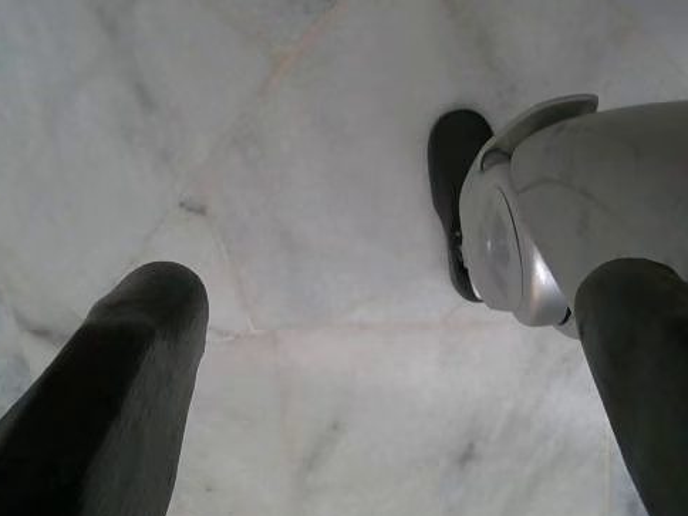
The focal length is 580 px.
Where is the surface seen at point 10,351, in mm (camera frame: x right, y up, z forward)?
(-386, -109, 672)

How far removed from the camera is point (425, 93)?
544 millimetres

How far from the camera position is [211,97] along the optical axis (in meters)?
0.569

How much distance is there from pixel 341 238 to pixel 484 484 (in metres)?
0.319

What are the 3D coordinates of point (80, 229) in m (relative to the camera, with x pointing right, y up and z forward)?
(-0.282, 0.030, 0.623)

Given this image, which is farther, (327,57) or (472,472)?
(472,472)

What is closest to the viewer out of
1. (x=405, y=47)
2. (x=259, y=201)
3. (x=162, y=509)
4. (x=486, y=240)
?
(x=162, y=509)

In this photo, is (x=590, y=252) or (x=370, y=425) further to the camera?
(x=370, y=425)

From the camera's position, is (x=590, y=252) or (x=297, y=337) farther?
(x=297, y=337)

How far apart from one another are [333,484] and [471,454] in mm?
161

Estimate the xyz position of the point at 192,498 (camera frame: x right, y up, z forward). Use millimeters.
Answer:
(-181, -287, 691)

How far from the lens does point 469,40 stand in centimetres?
52.9

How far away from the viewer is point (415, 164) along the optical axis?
0.562m

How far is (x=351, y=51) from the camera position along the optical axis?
54.3 centimetres

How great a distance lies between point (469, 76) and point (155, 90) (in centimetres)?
30.5

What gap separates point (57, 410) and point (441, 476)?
2.099 feet

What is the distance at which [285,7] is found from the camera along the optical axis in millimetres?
539

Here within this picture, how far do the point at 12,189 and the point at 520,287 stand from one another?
57.4cm

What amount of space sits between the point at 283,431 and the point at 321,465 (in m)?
0.059

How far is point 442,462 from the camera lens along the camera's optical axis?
64.0cm

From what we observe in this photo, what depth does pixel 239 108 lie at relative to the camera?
1.864 feet

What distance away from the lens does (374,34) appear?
21.13 inches

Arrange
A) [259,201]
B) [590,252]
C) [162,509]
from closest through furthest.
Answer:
[162,509] < [590,252] < [259,201]
